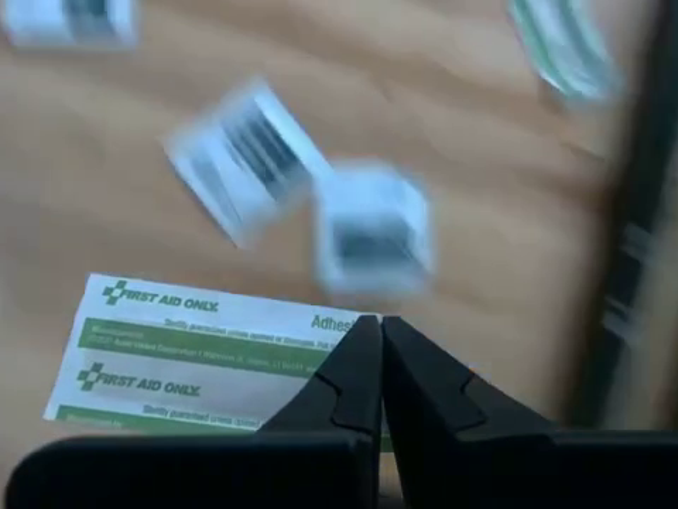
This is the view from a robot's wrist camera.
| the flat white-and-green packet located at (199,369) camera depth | 21.1 cm. |
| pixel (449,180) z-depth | 23.1 cm. |
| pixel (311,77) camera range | 22.8 cm. |
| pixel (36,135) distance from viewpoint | 21.6 cm. |
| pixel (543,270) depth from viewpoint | 23.2 cm. |
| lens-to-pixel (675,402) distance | 22.6 cm. |
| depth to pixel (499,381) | 22.8 cm. |
